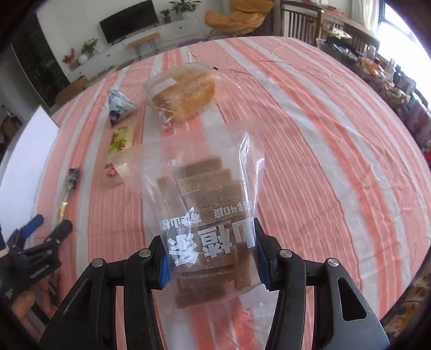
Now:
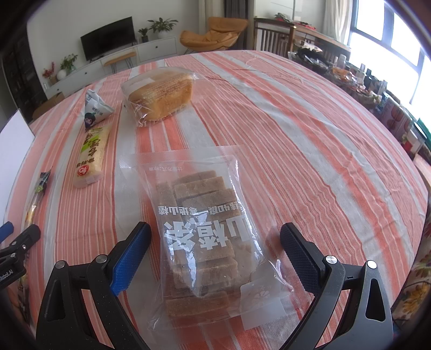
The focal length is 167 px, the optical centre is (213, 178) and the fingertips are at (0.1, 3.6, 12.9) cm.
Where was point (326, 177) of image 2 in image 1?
[339, 192]
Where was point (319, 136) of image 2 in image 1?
[340, 145]
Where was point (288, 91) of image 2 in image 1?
[315, 89]
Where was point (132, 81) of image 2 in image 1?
[154, 81]
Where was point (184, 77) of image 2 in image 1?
[207, 77]
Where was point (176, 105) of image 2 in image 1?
[200, 105]
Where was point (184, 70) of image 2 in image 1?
[207, 69]
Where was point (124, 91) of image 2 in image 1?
[147, 91]
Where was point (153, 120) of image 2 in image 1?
[177, 121]
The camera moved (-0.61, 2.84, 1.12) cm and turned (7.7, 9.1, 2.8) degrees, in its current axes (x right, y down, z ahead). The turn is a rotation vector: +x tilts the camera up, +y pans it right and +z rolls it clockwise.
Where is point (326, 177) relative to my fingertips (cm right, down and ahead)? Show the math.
Match in image 1: (339, 192)
Lens distortion: large, but it has little effect on this depth
Corrected for the turn = (339, 192) rotated by (-7.7, -9.1, -2.8) degrees = (304, 207)
Parallax in y = 207 - 177 = 30 px
Pixels from centre = 207 - 178 = 29 px
Depth = (focal length * move down - pixels from centre * move ahead) / parallax = (167 * 2.84 - 29 * 1.12) / 30 = (474.28 - 32.48) / 30 = 441.8 / 30 = 14.7 cm
Right of the camera: about 12.1 cm
Down from the camera: about -0.1 cm
Offset = (right, down, depth) - fingertips = (12.1, -0.1, 14.7) - (0.1, 3.6, 12.9) = (12.0, -3.7, 1.8) cm
If I closed now, would that point be between the fingertips? no
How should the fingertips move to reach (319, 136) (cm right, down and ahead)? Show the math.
Match in image 1: (340, 145)
Lens distortion: large, but it has little effect on this depth
Corrected for the turn = (340, 145) rotated by (-7.7, -9.1, -2.8) degrees = (300, 165)
Parallax in y = 165 - 136 = 29 px
Pixels from centre = 165 - 178 = -13 px
Depth = (focal length * move down - pixels from centre * move ahead) / parallax = (167 * 2.84 - (-13) * 1.12) / 29 = (474.28 - (-14.56)) / 29 = 488.84 / 29 = 16.9 cm
Right of the camera: about 12.9 cm
Down from the camera: about -5.1 cm
Offset = (right, down, depth) - fingertips = (12.9, -5.1, 16.9) - (0.1, 3.6, 12.9) = (12.8, -8.7, 4.0) cm
If I closed now, would that point be between the fingertips? no
